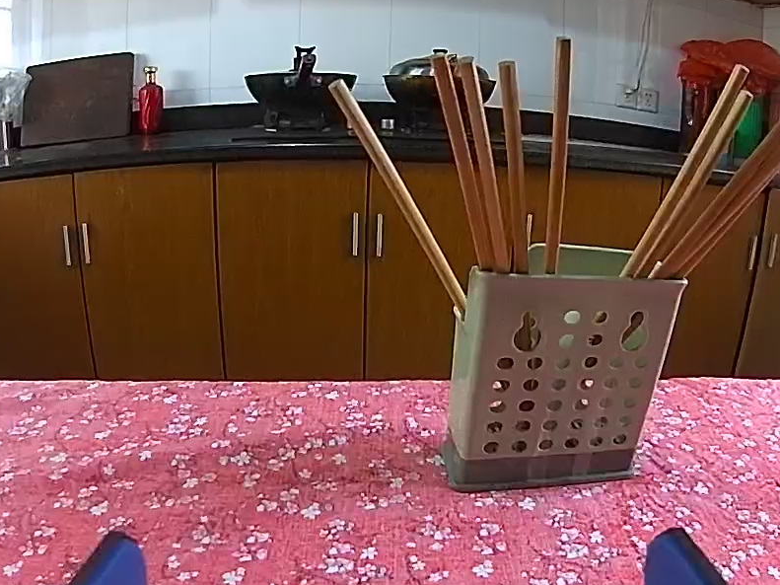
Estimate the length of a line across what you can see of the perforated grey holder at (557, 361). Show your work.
Actual size ≈ 15.6 cm
Edges: (549, 483), (577, 247)
Size in pixels = √((577 - 549)² + (483 - 247)²) = 238 px
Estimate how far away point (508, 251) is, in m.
0.311
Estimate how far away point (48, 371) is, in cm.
156.4
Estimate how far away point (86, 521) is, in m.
0.322
